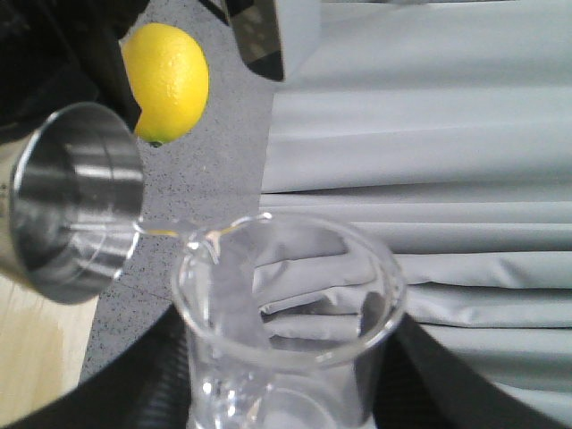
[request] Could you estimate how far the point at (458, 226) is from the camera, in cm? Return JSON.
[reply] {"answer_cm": 58.0}
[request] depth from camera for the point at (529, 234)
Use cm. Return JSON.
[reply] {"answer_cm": 55.7}
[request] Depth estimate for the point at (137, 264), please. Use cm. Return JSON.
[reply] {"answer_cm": 37.8}
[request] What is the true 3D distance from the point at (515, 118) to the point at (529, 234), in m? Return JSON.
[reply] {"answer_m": 0.188}
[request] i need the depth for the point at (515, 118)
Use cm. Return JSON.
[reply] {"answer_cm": 64.5}
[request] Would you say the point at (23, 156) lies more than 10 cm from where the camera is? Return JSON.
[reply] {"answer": false}
